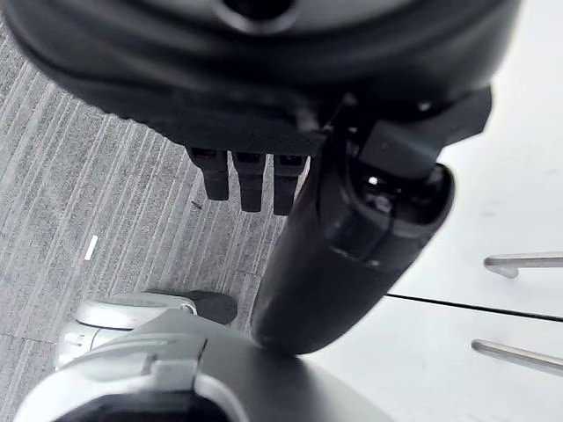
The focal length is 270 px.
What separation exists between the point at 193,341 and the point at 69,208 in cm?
61.7

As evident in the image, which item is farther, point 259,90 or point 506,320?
point 506,320

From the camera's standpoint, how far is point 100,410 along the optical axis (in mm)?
76

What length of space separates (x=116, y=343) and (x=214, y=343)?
0.127 ft

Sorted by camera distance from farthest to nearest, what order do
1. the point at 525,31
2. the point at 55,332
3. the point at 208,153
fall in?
the point at 55,332 → the point at 525,31 → the point at 208,153

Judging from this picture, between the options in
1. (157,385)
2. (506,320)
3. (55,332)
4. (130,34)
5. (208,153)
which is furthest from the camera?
(55,332)

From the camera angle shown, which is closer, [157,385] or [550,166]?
[157,385]

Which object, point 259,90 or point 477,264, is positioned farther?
point 477,264

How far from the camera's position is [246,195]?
0.154 metres

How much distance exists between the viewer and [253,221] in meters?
0.663

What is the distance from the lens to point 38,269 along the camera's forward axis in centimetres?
53.0

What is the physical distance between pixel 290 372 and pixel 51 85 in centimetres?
76.1

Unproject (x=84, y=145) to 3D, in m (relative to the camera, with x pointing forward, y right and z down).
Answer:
(0.564, -0.438, -0.157)

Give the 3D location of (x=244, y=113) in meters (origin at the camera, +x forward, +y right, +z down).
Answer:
(0.055, -0.010, -0.022)

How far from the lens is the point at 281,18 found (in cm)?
4.2

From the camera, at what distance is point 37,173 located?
537 millimetres

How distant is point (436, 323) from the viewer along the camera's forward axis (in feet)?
0.859

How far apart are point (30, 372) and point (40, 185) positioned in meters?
0.364

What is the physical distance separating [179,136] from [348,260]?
0.186ft

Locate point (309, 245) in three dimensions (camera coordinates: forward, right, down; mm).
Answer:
(65, 4, 6)

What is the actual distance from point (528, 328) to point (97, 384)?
0.831 ft

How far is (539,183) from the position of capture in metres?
0.214

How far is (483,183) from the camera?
10.22 inches
